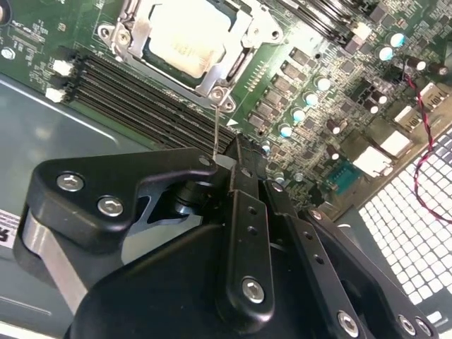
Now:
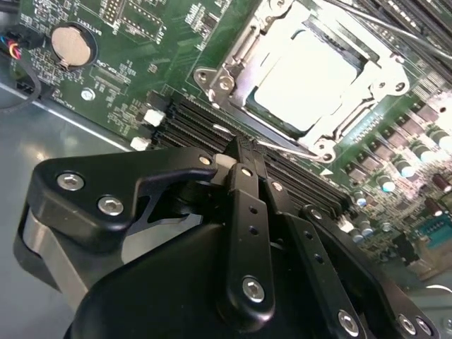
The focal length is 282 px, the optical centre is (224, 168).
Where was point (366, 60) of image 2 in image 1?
[238, 9]
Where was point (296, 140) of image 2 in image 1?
[194, 89]
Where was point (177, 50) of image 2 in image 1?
[80, 9]
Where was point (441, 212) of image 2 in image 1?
[337, 155]
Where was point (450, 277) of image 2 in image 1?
[351, 215]
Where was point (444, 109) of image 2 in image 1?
[318, 55]
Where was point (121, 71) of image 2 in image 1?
[35, 30]
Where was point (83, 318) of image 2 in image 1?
on the gripper
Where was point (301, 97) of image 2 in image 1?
[188, 45]
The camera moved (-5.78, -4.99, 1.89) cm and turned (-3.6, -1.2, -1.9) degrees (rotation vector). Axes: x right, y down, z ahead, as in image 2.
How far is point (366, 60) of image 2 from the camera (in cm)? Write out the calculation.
Same point in image 1: (238, 9)
Lens distortion: small
Without the rotation = (238, 9) rotated by (3.6, 1.2, 1.9) degrees = (250, -15)
Parallax in x = 250 - 366 = -116 px
Pixels from centre = 250 - 224 = 26 px
Depth = (focal length * move right - pixels from centre * move ahead) / parallax = (282 * (-5.78) - 26 * 1.89) / (-116) = (-1629.96 - 49.14) / (-116) = -1679.1 / (-116) = 14.5 cm
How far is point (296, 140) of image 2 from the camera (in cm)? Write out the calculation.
Same point in image 1: (194, 89)
Lens distortion: small
Without the rotation = (194, 89) rotated by (3.6, 1.2, 1.9) degrees = (202, 69)
Parallax in x = 202 - 296 = -94 px
Pixels from centre = 202 - 224 = -22 px
Depth = (focal length * move right - pixels from centre * move ahead) / parallax = (282 * (-5.78) - (-22) * 1.89) / (-94) = (-1629.96 - (-41.58)) / (-94) = -1588.38 / (-94) = 16.9 cm
